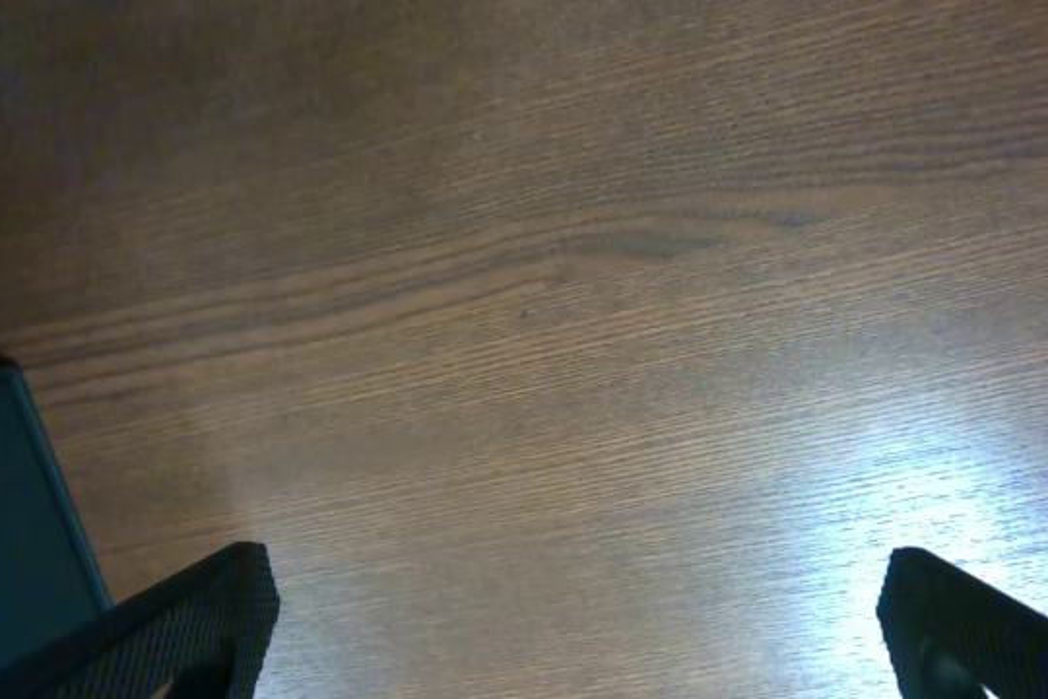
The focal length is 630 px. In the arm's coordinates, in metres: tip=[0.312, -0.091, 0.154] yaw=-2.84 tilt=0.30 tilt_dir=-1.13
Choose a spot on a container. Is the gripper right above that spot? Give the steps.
Container: pixel (18, 507)
Going straight down, the gripper lands at: (595, 379)
Error right in the image ≈ -0.232 m
Error up in the image ≈ -0.052 m
Image right, in the arm's axes = (cos(yaw), sin(yaw)) = (cos(-2.84), sin(-2.84)) = (-0.955, -0.297)
Image up, in the arm's axes = (-sin(yaw), cos(yaw)) = (0.297, -0.955)
Move = error right × image right + error up × image up = -0.232 × (-0.955, -0.297) + (-0.052) × (0.297, -0.955) = (0.206, 0.119) m
Target = tip + move = (0.312, -0.091) + (0.206, 0.119) = (0.518, 0.028) m
Length of the move = √(0.206² + 0.119²) = 0.238 m
Lined up (within 0.02 m)? 0.238 ≥ 0.02, so no
